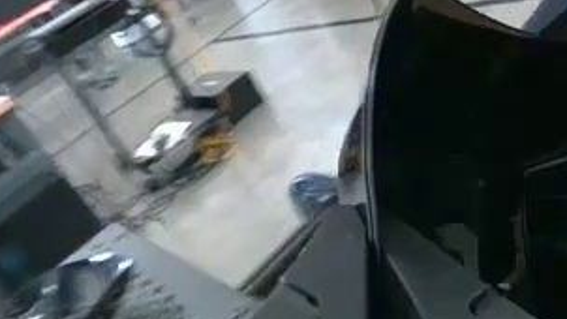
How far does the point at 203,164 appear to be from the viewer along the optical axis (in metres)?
3.281

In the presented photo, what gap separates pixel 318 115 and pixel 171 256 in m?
2.764

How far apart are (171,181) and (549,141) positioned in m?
3.170

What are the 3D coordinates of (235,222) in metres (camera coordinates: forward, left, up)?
(2.612, 0.198, -0.264)

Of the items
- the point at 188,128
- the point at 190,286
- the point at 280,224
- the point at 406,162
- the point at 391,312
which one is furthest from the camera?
the point at 188,128

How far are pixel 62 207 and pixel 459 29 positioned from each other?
269.8 centimetres

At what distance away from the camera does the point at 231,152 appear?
10.647 feet

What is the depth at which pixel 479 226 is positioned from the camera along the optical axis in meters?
0.130

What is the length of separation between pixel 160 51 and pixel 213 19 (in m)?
2.001

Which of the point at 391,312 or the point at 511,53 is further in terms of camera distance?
the point at 511,53

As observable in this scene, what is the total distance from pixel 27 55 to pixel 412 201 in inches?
142.59

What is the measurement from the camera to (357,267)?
8.2 cm

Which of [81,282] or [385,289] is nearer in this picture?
[385,289]

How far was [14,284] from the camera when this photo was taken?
99.50 inches

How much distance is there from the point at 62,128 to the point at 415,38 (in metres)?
3.655

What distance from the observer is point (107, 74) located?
3.839 meters

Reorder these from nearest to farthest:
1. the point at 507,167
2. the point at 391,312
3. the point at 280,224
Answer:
the point at 391,312 → the point at 507,167 → the point at 280,224

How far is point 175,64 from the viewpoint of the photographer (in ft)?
11.186

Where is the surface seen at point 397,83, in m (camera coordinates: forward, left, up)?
(0.113, -0.022, 0.014)

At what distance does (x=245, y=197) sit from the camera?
108.05 inches

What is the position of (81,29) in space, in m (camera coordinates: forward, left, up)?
(3.214, 1.052, 0.686)

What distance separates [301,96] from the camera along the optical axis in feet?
11.165

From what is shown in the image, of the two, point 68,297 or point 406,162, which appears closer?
point 406,162
